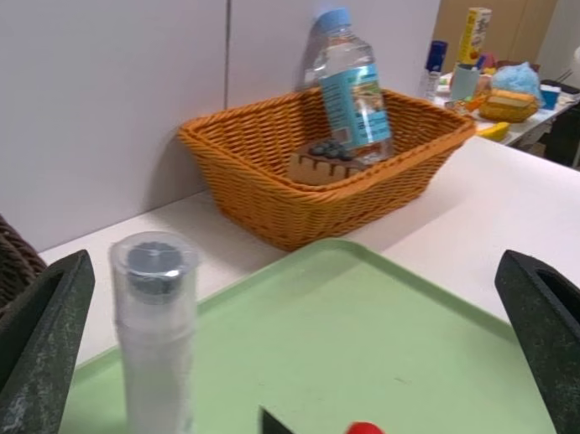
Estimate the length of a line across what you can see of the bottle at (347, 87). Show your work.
Physical span ≈ 5.8 cm
Opposite edges: (323, 93), (377, 80)
Span in the image = √((377 - 323)² + (93 - 80)²) = 56 px
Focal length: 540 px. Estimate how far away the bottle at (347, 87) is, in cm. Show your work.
Depth = focal length × physical span / span in the image = 540 × 5.8 / 56 = 55.9 cm
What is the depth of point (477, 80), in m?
1.31
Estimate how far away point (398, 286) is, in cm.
47.5
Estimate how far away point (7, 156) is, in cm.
44.1
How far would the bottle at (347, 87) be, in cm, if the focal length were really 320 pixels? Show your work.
Depth = focal length × physical span / span in the image = 320 × 5.8 / 56 = 33.1 cm
